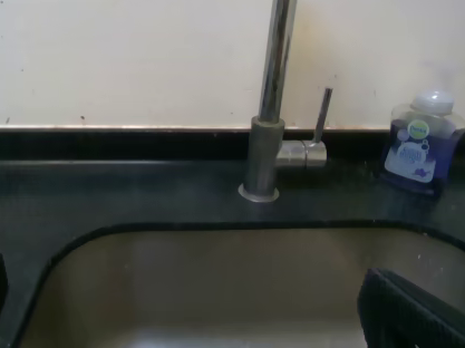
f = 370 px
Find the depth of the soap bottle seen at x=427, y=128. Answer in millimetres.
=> About 427 millimetres
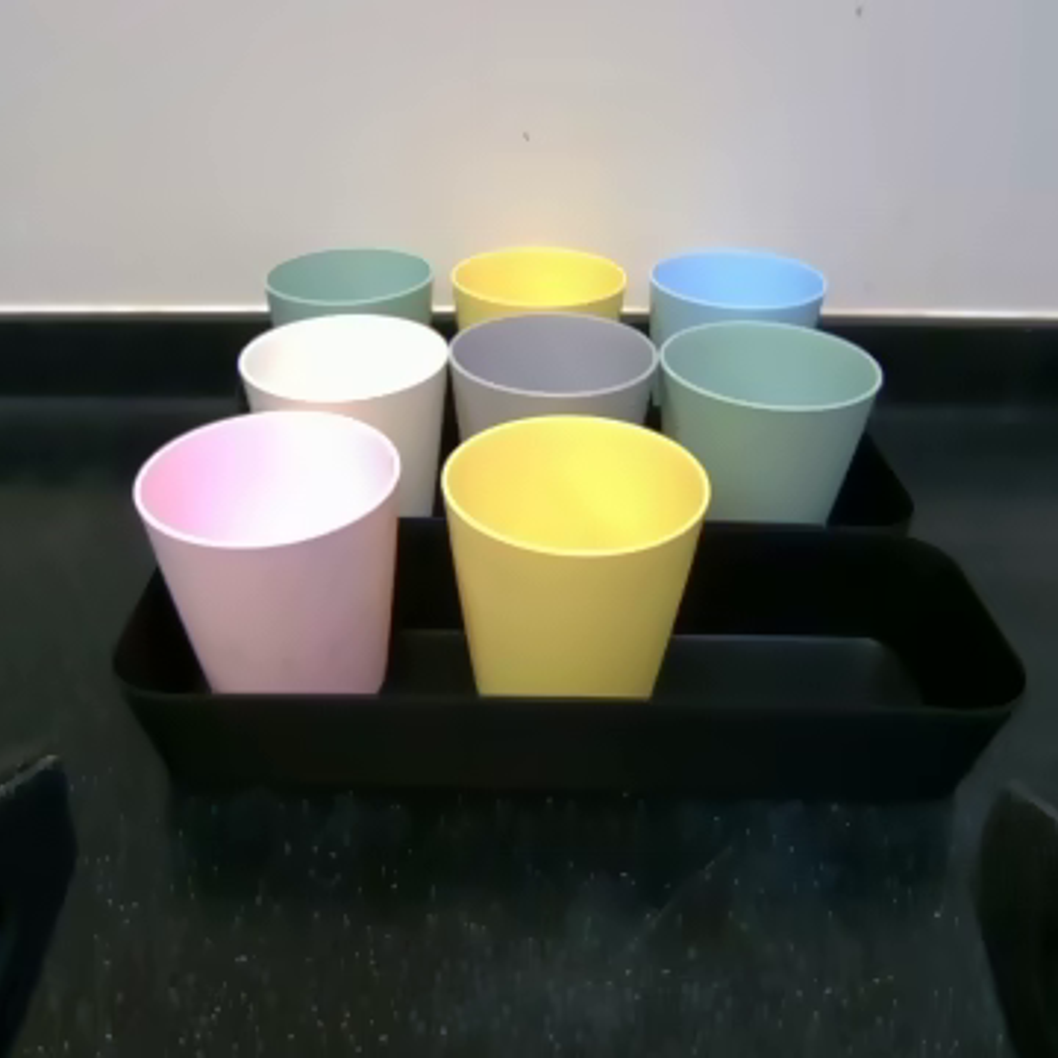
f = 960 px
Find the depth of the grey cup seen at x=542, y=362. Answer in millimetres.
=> About 372 millimetres
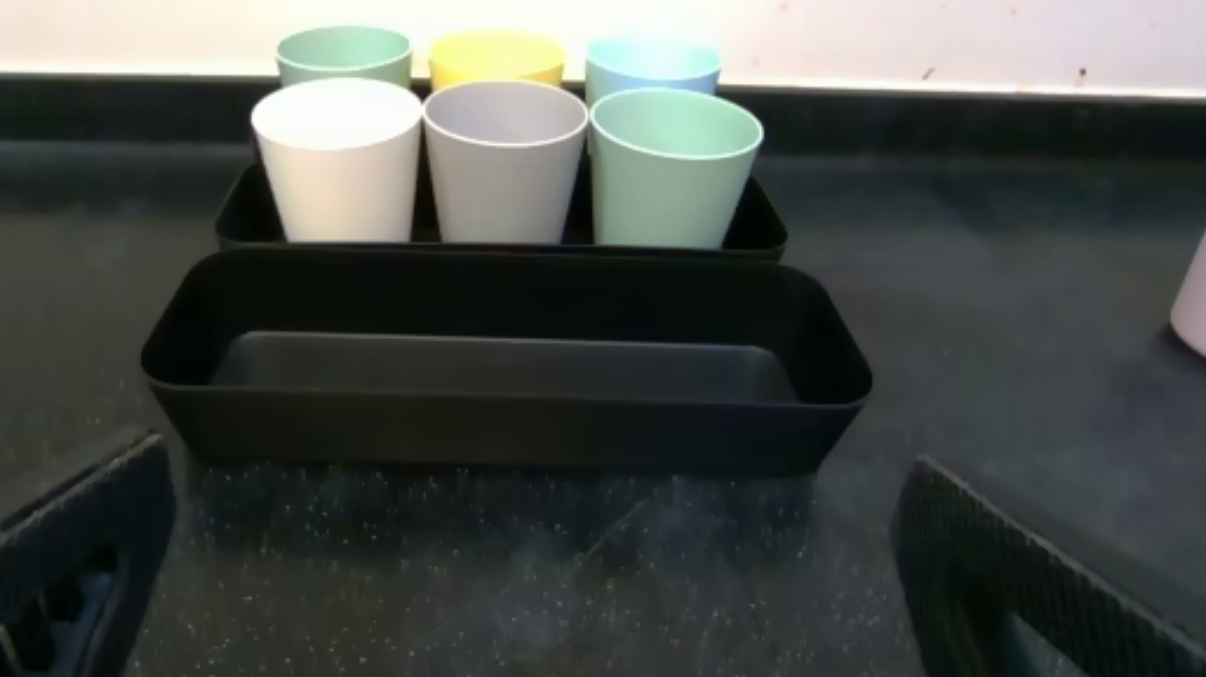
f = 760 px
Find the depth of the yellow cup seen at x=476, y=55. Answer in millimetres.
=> About 430 millimetres
